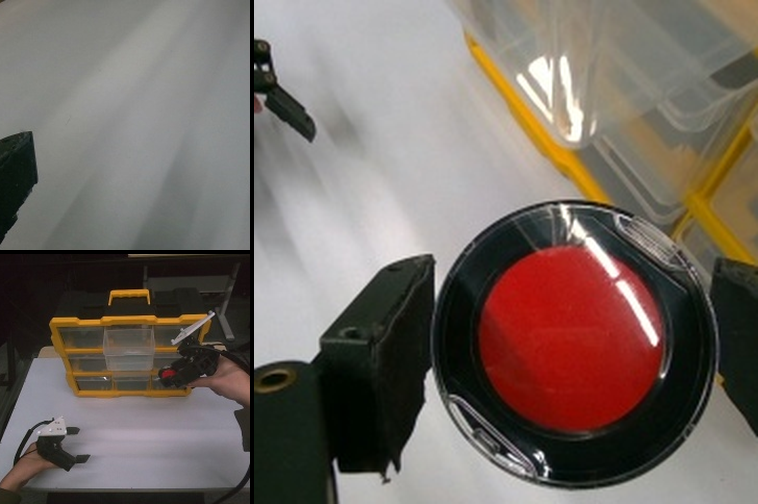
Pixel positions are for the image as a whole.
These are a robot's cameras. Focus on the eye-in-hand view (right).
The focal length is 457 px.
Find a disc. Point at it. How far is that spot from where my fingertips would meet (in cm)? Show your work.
Where the fingertips would meet: pixel (562, 287), depth ≈ 11.2 cm
Disc: pixel (572, 341), depth ≈ 8.1 cm
Ahead = object depth - fingertip depth = 8.1 - 11.2 = -3.1 cm
Right of the fingertips ≈ -0.1 cm
Down from the fingertips ≈ 0.7 cm
Total distance = sqrt(ahead^2 + right^2 + down^2) = sqrt((-3.1)^2 + (-0.1)^2 + 0.7^2) = 3.2 cm
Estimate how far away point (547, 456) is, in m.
0.075
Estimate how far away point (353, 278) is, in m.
0.341
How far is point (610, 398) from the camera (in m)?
0.079
